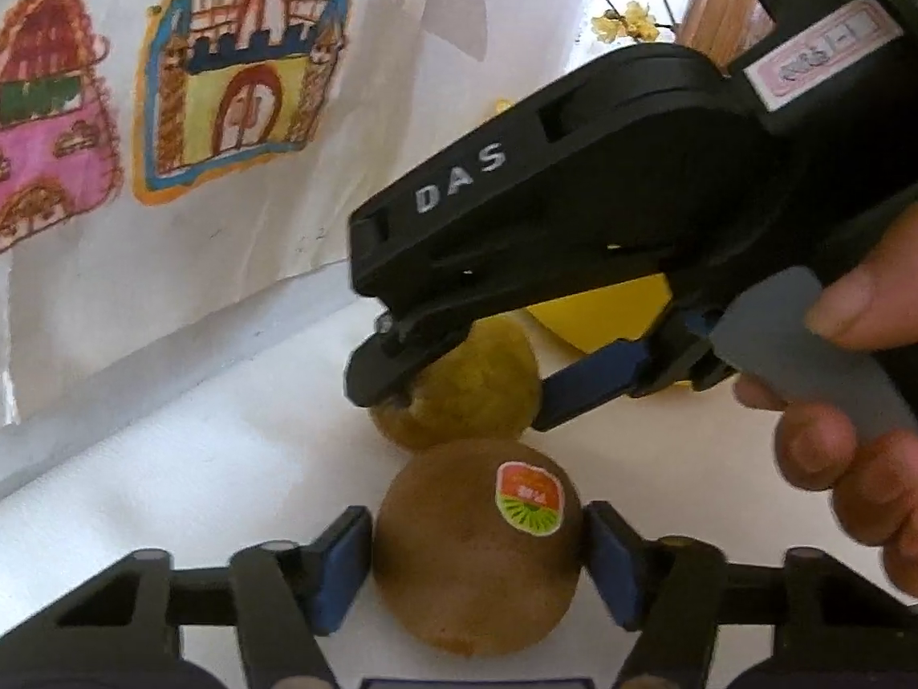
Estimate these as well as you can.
<question>Can you work out the 3D position of the brown kiwi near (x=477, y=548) relative to the camera? Please use x forward, y left, z up and give the numbers in mm.</question>
<answer>123, 0, -37</answer>
